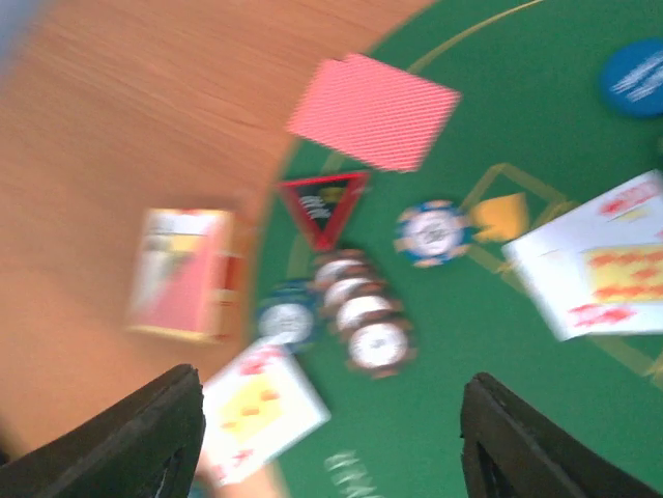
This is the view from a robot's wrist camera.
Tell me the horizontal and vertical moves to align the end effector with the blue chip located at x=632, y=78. right: 6.8 in, then up: 2.3 in
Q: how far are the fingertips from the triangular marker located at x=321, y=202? 7.5 in
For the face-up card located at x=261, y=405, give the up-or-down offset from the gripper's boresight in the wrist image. down: 5.3 in
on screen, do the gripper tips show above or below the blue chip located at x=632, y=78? below
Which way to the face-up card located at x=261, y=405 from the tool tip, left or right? left
